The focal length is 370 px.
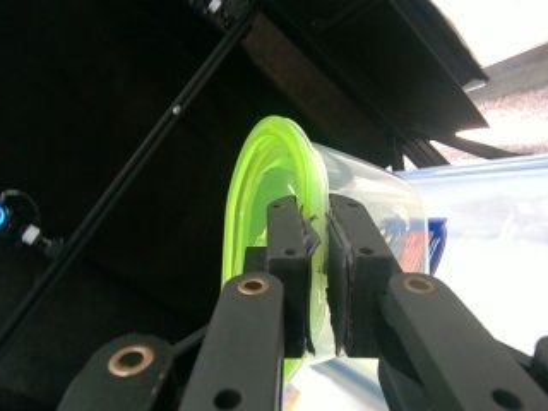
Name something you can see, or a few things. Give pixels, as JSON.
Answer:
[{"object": "blue-edged lid", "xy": [536, 249]}]

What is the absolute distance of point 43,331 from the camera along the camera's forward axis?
1.034 m

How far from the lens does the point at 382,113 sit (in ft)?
4.578

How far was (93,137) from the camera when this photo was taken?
1.081m

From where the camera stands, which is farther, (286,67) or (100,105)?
(286,67)

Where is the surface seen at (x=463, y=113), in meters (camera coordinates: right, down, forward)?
(0.689, -0.334, 1.339)

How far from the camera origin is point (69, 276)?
3.490 feet

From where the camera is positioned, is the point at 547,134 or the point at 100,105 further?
the point at 547,134

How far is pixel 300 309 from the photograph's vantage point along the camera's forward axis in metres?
0.087

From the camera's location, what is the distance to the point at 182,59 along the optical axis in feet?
3.865

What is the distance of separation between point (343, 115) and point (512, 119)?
2.201 feet

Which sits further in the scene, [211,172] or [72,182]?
[211,172]

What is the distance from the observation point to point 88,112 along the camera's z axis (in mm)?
1071

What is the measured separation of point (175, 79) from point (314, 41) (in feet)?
1.576

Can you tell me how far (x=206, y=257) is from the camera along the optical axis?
124.2 centimetres

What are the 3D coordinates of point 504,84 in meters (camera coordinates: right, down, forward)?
(0.982, -0.515, 1.559)

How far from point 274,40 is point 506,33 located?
0.921 m
